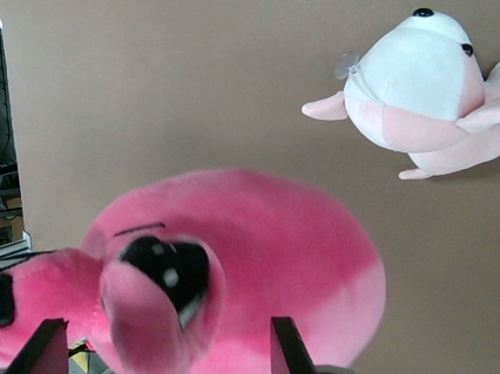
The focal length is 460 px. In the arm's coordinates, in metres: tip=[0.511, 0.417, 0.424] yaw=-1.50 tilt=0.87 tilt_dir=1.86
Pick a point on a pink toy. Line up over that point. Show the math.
Pink toy: at (418, 96)
Where the gripper would land: (340, 241)
Gap right in the picture ≈ -0.033 m (measured parallel to the ground, though from here the point appears right of the landing spot)
Gap up in the picture ≈ 0.058 m
Picture right, in the arm's axes = (cos(yaw), sin(yaw)) = (cos(-1.50), sin(-1.50)) = (0.071, -0.997)
Picture up, in the arm's axes = (-sin(yaw), cos(yaw)) = (0.997, 0.071)
Move = gap right × picture right + gap up × picture up = -0.033 × (0.071, -0.997) + 0.058 × (0.997, 0.071) = (0.055, 0.037) m
Goal = tip + move = (0.511, 0.417) + (0.055, 0.037) = (0.566, 0.454) m
Length of the move = √(0.055² + 0.037²) = 0.066 m
Lined up to begin with (within 0.02 m)? 0.066 ≥ 0.02, so no
